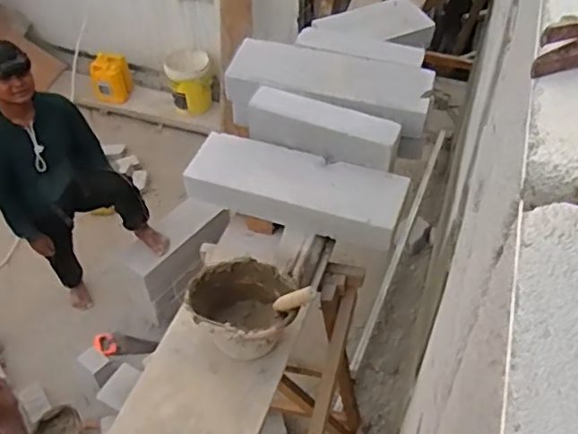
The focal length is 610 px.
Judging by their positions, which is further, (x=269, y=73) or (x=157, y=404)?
(x=269, y=73)

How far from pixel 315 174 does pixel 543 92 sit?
1469 mm

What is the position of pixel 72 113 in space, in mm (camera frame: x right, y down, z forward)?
(-916, -437, 2559)

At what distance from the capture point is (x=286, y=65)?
193.4 cm

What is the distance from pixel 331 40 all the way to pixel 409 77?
15.21 inches

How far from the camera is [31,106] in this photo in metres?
2.442

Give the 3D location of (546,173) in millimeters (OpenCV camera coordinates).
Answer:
(99, -17, 234)

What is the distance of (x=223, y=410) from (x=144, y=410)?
19.9 centimetres

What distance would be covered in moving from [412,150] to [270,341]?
2.497 ft

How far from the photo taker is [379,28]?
2240 millimetres

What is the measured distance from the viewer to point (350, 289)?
179.5cm

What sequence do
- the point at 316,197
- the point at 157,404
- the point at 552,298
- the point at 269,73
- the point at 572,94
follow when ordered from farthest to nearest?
the point at 269,73
the point at 316,197
the point at 157,404
the point at 572,94
the point at 552,298

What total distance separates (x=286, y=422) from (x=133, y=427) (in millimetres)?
1520

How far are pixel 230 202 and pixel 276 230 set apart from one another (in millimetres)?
162

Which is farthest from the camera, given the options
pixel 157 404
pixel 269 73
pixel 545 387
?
pixel 269 73

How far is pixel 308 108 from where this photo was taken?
1.769m

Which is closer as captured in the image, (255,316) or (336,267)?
(255,316)

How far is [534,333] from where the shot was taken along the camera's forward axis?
0.608 feet

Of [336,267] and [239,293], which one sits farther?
[336,267]

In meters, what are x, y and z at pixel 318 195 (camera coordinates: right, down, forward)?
(0.083, -0.059, 1.697)

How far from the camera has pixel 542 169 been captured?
0.234m

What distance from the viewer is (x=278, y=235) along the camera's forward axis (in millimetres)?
1803

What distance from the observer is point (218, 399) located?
4.765ft
